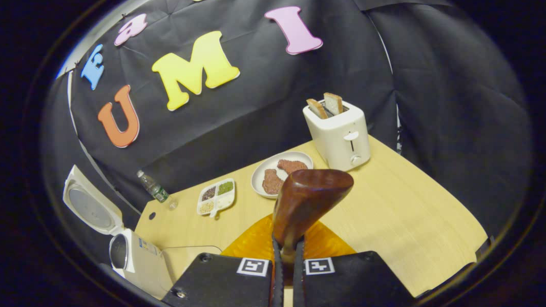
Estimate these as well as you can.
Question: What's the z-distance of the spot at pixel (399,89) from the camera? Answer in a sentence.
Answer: I'd say 0.605m.

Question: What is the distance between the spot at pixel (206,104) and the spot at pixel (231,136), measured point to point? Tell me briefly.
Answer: Roughly 0.191m in a straight line.

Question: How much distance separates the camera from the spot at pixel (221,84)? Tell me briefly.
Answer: 0.600m from the camera.

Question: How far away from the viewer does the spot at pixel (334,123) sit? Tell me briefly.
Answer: 0.338m.

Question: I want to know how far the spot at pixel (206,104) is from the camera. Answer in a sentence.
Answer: The depth is 0.627m.

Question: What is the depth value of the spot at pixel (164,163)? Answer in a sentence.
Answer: It's about 0.703m away.

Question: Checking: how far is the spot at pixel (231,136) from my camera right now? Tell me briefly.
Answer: Roughly 0.692m from the viewpoint.

